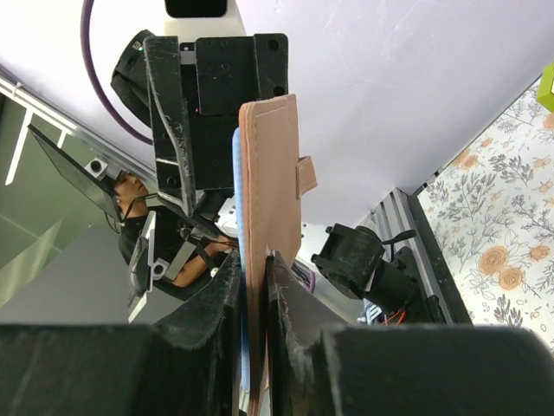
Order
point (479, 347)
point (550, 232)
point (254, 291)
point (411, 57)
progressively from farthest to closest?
1. point (411, 57)
2. point (550, 232)
3. point (254, 291)
4. point (479, 347)

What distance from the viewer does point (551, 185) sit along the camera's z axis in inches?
17.74

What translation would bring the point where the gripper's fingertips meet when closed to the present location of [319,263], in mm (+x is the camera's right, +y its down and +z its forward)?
(66, 56, 361)

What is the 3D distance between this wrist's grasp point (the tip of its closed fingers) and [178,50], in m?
0.150

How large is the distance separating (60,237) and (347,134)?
3072 millimetres

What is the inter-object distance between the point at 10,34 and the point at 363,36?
0.715 metres

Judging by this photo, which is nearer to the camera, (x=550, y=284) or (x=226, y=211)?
(x=550, y=284)

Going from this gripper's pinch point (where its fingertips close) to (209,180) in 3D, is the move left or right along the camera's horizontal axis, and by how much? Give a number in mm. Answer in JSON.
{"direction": "left", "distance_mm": 39}

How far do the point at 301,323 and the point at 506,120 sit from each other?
65.7 cm

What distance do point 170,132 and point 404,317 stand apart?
17.57 inches

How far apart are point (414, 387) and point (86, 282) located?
2.501 m

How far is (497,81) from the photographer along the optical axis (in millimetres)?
691

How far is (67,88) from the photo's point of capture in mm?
787

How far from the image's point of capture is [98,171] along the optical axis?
826 mm

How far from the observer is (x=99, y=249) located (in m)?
2.390

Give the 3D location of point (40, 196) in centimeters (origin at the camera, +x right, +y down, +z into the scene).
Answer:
(-190.3, -9.5, 288.8)

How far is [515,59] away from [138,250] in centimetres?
82.6

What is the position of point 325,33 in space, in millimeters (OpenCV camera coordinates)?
(87, -316, 684)

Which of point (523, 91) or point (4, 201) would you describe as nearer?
point (523, 91)

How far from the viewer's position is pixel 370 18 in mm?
666

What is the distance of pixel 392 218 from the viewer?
2.445ft

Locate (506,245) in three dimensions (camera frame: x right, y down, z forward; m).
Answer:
(0.273, 0.045, 0.457)

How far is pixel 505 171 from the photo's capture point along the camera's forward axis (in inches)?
21.21

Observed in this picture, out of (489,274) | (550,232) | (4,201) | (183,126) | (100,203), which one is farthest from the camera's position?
(4,201)

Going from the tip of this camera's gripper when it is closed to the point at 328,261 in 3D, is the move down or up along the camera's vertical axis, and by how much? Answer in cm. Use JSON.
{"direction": "down", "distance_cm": 5.2}

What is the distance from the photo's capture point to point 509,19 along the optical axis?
64.4cm

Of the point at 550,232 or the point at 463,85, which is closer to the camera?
the point at 550,232
